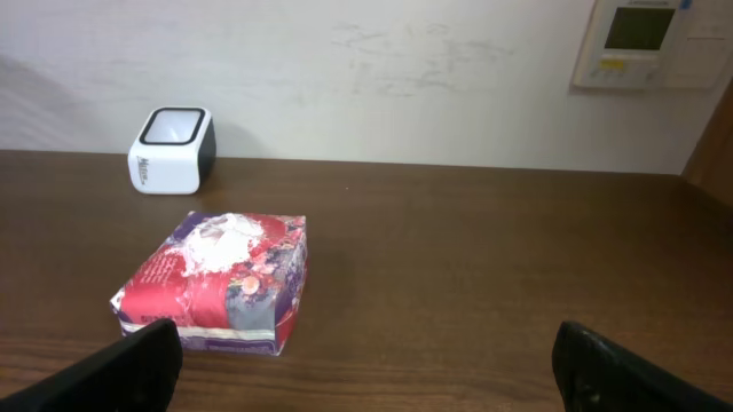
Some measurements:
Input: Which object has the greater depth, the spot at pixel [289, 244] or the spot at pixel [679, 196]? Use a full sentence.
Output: Ranking the spot at pixel [289, 244] and the spot at pixel [679, 196] by depth, the farther comes out as the spot at pixel [679, 196].
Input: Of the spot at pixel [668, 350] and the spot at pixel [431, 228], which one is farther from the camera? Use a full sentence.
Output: Measured from the camera, the farther of the spot at pixel [431, 228] and the spot at pixel [668, 350] is the spot at pixel [431, 228].
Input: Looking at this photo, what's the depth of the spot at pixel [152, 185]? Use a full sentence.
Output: The depth of the spot at pixel [152, 185] is 20 in.
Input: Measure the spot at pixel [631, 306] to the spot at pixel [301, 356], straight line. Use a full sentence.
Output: Between the spot at pixel [631, 306] and the spot at pixel [301, 356], the distance is 12 in.
